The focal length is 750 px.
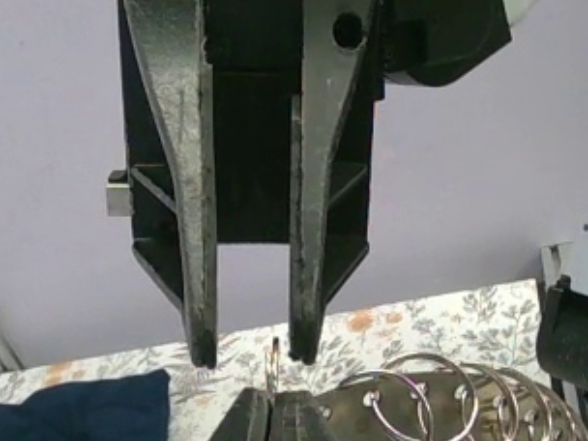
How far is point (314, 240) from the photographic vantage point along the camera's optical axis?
15.9cm

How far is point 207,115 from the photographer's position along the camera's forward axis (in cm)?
17.3

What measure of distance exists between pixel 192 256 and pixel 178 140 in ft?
0.09

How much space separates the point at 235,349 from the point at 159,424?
14.5cm

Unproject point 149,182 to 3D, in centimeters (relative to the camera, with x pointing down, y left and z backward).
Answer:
(-1.0, 3.9, -20.6)

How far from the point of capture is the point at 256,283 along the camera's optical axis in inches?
35.72

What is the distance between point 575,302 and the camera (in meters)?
0.49

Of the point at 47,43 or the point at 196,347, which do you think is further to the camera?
the point at 47,43

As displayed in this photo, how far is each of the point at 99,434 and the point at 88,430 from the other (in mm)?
16

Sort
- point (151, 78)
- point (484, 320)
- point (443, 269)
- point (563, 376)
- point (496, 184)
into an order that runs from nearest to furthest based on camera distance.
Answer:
point (151, 78), point (563, 376), point (484, 320), point (496, 184), point (443, 269)

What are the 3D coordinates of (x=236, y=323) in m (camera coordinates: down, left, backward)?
(0.130, 0.072, -0.931)

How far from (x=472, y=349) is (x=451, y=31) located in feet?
1.54

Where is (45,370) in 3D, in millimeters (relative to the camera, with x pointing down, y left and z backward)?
(200, 332, -980)

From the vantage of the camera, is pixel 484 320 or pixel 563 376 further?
pixel 484 320

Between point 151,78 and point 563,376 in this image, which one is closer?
point 151,78

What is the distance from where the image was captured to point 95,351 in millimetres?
1016

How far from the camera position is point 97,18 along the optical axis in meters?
0.81

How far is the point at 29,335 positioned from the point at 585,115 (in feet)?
2.47

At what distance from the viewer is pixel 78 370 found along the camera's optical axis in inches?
37.18

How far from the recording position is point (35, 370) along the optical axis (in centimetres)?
98.9

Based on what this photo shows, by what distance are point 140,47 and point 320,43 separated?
41 mm

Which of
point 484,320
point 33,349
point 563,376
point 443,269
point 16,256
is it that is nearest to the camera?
point 563,376

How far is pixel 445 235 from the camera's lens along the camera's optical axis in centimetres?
85.8
